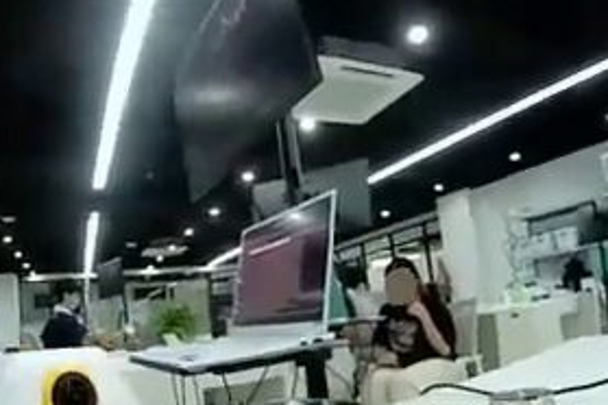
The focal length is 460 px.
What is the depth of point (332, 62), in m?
2.834
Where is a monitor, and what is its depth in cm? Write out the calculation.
Location: (286, 249)
Endpoints: (281, 323), (287, 210)
Apparent size = √((287 − 281)² + (323 − 210)²) = 113 px
Real size ≈ 21.7 cm
Distance = focal length × real size / apparent size = 460 × 21.7 / 113 = 88.3 cm
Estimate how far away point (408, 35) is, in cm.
271.2
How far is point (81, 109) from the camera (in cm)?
353.9
